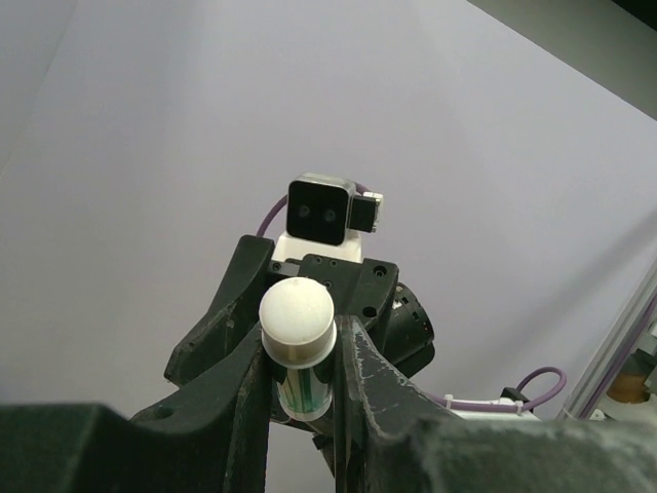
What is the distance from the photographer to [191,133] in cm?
70.6

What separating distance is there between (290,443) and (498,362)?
1.291ft

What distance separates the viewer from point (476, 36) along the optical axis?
26.96 inches

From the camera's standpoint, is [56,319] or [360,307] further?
[56,319]

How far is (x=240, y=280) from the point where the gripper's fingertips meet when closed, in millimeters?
115

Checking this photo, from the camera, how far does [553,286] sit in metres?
0.748

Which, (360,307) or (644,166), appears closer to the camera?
(360,307)

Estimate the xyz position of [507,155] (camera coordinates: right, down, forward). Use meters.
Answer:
(0.292, -0.148, 0.714)

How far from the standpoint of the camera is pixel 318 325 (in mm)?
106

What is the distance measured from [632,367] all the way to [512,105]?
0.504m

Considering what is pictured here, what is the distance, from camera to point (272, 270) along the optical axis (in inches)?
10.96

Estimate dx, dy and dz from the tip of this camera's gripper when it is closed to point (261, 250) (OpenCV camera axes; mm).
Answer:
(-36, -23, 124)

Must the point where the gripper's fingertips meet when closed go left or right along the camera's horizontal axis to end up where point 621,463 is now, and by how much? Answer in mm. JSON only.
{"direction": "right", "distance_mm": 27}

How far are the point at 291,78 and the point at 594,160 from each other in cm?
51.5

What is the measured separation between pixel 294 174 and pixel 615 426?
2.294 feet

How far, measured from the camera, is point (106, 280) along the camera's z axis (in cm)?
73.4

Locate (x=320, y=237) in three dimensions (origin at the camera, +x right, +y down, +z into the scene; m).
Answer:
(-0.005, -0.006, 0.301)

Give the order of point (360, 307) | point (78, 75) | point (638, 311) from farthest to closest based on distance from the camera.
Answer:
point (638, 311)
point (78, 75)
point (360, 307)

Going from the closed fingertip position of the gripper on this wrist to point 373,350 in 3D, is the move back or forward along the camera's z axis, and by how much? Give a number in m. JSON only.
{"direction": "back", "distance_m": 0.038}

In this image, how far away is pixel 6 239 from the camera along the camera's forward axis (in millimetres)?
725

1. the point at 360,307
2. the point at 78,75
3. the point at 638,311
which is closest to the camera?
the point at 360,307

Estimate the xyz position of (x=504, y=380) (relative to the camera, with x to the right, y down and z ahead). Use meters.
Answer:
(0.311, 0.236, 0.768)

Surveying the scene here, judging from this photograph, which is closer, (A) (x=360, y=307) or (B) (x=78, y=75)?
(A) (x=360, y=307)

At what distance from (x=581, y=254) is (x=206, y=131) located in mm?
657

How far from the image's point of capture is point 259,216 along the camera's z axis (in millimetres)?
724

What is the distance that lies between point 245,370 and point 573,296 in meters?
0.794

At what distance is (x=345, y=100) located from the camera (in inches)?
27.54
